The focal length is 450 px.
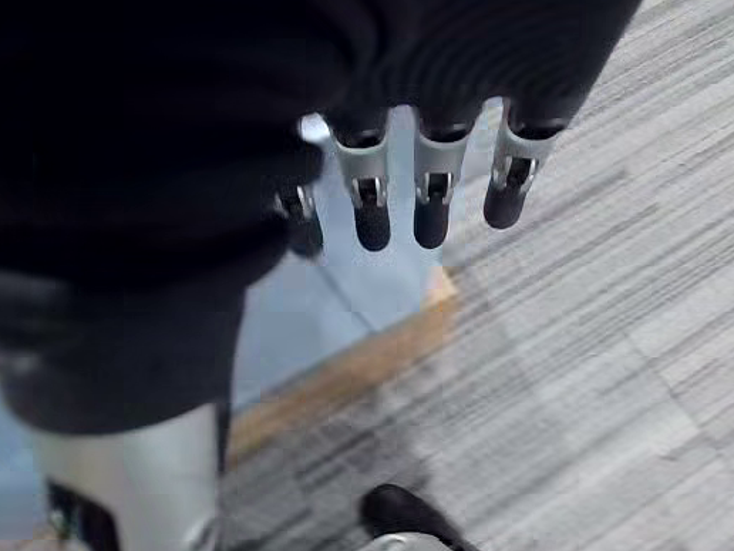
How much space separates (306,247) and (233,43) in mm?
105

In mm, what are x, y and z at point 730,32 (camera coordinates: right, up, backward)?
(513, 342, -646)

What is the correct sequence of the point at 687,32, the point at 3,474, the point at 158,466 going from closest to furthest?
1. the point at 158,466
2. the point at 3,474
3. the point at 687,32

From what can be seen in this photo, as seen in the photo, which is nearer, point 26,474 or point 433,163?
point 433,163

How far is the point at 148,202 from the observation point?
0.067 m

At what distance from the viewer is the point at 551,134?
11.6 cm

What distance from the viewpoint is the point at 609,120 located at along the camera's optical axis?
0.619 m

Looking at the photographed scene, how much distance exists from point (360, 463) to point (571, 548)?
9.74 inches

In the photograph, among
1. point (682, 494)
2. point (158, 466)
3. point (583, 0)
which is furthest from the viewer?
point (682, 494)

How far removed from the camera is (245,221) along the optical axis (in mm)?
73

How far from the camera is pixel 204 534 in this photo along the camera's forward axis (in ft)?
0.440

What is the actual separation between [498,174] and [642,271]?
50.2 cm

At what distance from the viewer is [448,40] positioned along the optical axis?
0.078 metres

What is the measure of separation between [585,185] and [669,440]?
0.325 m

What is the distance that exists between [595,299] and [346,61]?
0.559 metres

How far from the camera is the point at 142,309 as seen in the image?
7.7 cm

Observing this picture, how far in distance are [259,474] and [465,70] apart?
1.741 ft

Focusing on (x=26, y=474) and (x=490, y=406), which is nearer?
(x=26, y=474)

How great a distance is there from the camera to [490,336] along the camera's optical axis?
0.545 metres

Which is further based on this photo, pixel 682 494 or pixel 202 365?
pixel 682 494

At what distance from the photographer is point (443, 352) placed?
21.37 inches

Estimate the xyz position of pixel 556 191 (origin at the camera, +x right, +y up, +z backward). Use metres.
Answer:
(0.250, 0.109, -0.596)

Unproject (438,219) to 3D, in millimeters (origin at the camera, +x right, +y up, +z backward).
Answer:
(26, 20, -167)
